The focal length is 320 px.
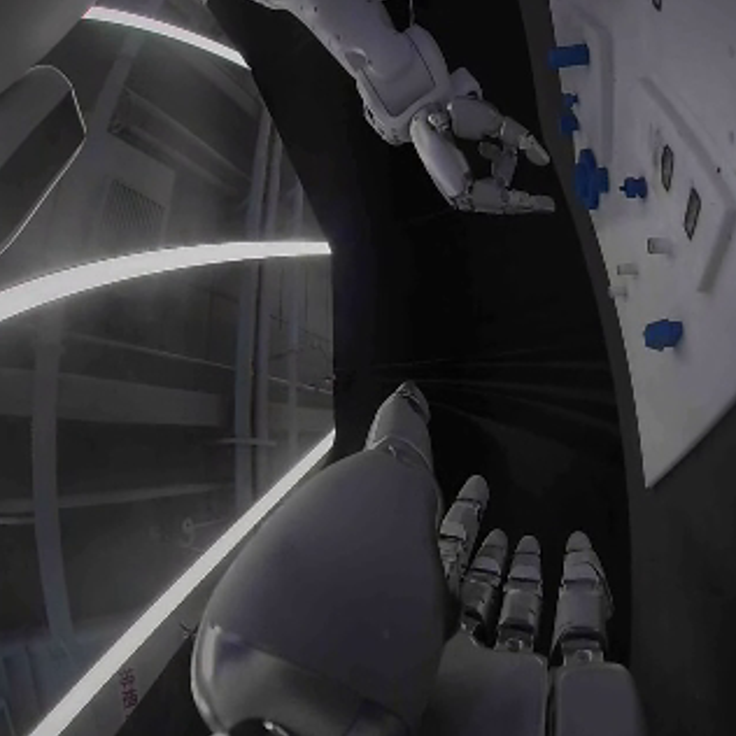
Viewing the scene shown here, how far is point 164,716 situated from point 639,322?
101.4cm

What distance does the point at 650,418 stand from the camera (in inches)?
7.22

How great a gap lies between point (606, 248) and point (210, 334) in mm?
2584

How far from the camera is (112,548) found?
1473 mm

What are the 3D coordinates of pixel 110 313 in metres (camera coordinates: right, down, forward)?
(-1.657, -0.349, 1.702)

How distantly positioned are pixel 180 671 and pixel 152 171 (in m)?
2.520

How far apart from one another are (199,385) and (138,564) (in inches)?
43.91

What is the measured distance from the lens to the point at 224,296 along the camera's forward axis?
2.528 metres

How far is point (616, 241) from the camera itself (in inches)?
9.26

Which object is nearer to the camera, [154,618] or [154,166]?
[154,618]

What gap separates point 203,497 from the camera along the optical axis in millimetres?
2067

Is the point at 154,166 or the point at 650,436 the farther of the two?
the point at 154,166

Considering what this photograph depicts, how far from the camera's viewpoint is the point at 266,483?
2.303 metres

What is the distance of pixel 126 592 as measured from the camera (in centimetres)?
148.1

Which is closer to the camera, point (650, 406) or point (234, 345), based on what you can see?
point (650, 406)

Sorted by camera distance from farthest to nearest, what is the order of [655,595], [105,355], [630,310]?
[105,355] → [630,310] → [655,595]

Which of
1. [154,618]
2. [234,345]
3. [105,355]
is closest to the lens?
[154,618]

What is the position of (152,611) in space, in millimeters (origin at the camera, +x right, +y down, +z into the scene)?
(-950, 794, 1025)

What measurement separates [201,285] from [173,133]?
1047mm

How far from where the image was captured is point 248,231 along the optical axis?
107.61 inches

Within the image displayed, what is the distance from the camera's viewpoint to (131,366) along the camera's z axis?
5.934 feet

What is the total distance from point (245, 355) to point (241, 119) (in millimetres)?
1935

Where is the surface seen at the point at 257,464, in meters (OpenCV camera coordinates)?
(-0.835, 0.561, 2.274)
